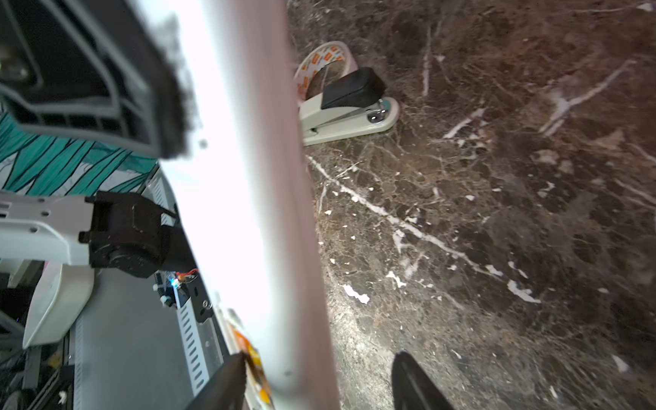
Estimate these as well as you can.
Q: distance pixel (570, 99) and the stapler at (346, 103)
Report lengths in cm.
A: 18.4 centimeters.
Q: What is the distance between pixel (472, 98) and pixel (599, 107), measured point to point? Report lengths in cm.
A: 8.8 centimeters.
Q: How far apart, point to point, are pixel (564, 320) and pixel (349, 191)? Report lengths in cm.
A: 20.3 centimeters.
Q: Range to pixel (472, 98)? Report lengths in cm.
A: 25.7 centimeters.
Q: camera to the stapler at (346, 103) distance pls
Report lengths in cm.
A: 27.3 centimeters.
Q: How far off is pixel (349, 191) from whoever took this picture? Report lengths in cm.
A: 29.8 centimeters.
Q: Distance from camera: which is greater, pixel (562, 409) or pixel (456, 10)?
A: Pixel (456, 10).
